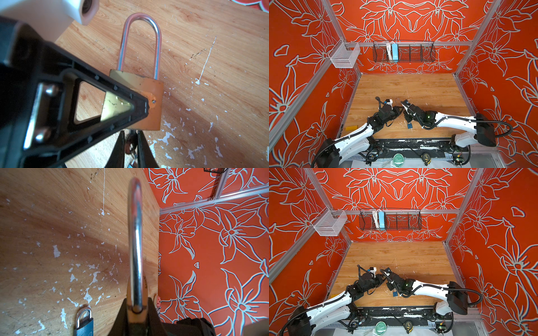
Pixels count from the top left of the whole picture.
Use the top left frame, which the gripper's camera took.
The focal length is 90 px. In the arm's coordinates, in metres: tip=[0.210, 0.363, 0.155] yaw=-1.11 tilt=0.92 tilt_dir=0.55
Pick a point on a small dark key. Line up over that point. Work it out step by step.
Small dark key: pixel (128, 146)
Where the gripper would land: (130, 134)
Error right in the image ≈ 0.000 m
Error up in the image ≈ -0.008 m
Image right, in the arm's axes = (cos(yaw), sin(yaw)) = (cos(-1.11), sin(-1.11)) = (0.445, -0.896)
Image up, in the arm's axes = (-sin(yaw), cos(yaw)) = (0.896, 0.445)
Move = error right × image right + error up × image up = 0.000 × (0.445, -0.896) + (-0.008) × (0.896, 0.445) = (-0.007, -0.004) m
Goal = tip + move = (0.210, 0.363) + (-0.007, -0.004) = (0.203, 0.359) m
Distance to move = √((-0.007)² + (-0.004)²) = 0.008 m
Lined up already (within 0.02 m)? 0.008 < 0.02, so yes
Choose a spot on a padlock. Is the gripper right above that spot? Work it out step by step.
Padlock: pixel (151, 102)
Where the gripper would land: (130, 134)
Error right in the image ≈ 0.022 m
Error up in the image ≈ 0.026 m
Image right, in the arm's axes = (cos(yaw), sin(yaw)) = (cos(-1.11), sin(-1.11)) = (0.445, -0.896)
Image up, in the arm's axes = (-sin(yaw), cos(yaw)) = (0.896, 0.445)
Move = error right × image right + error up × image up = 0.022 × (0.445, -0.896) + 0.026 × (0.896, 0.445) = (0.033, -0.008) m
Goal = tip + move = (0.210, 0.363) + (0.033, -0.008) = (0.243, 0.355) m
Distance to move = √(0.033² + (-0.008)²) = 0.034 m
Lined up (within 0.02 m)? 0.034 ≥ 0.02, so no
